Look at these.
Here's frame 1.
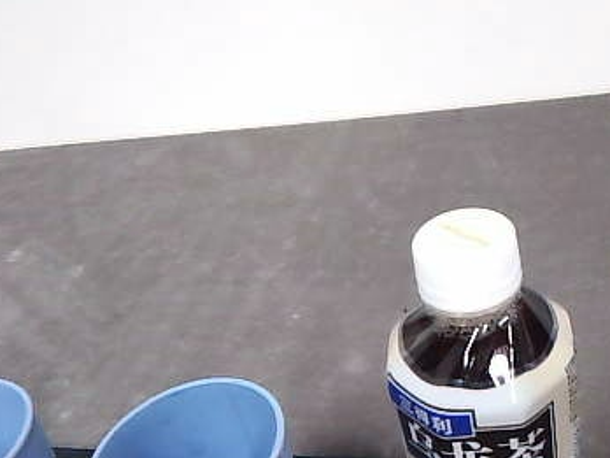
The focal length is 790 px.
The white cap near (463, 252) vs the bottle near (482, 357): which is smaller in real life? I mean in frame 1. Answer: The white cap
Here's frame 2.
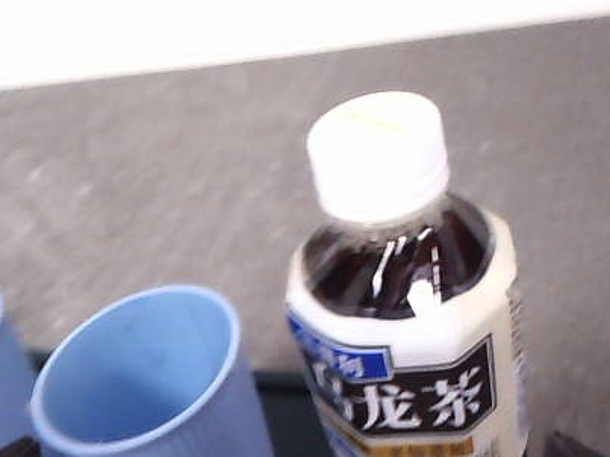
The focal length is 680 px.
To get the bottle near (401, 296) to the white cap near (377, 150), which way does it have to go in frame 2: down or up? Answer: Up
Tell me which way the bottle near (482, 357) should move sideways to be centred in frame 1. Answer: Left
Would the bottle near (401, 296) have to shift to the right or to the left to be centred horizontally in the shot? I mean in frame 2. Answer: Left
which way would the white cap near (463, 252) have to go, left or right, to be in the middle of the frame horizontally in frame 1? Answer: Left
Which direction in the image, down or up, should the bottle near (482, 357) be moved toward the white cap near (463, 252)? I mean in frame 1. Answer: Up
